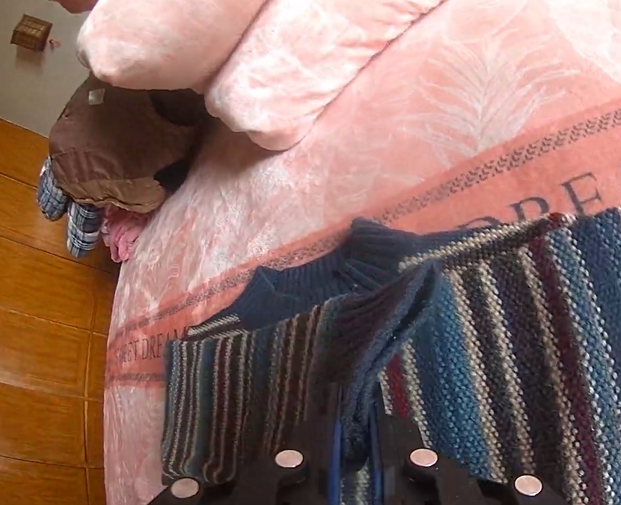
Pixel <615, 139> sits fifteen centimetres from the camera.
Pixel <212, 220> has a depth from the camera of fifty-one centimetres.
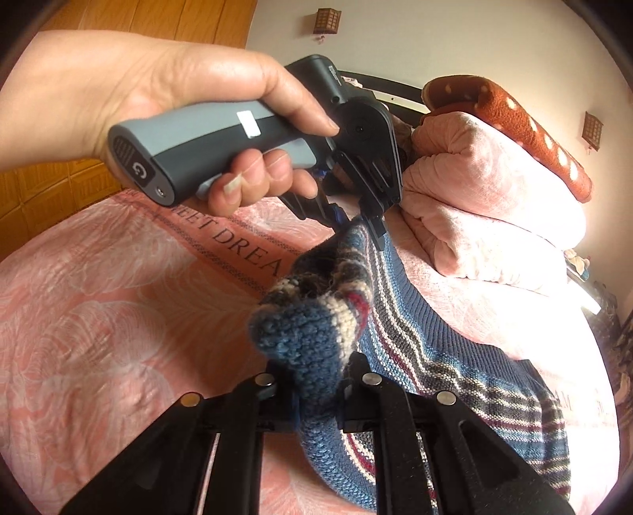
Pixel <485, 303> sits forty-two centimetres from the camera.
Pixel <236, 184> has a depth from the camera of ten centimetres.
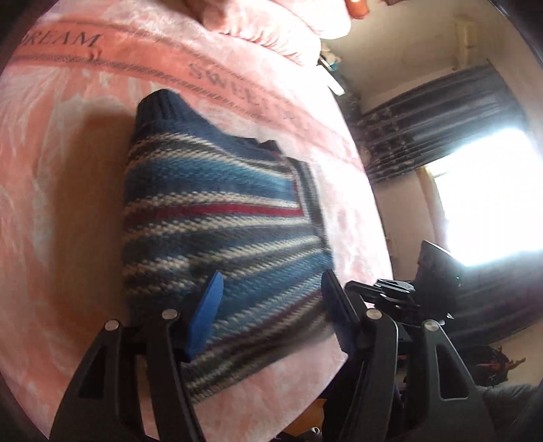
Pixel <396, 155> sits two hundred seven centimetres from the camera.
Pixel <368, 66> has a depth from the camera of one hundred seventy-one centimetres.
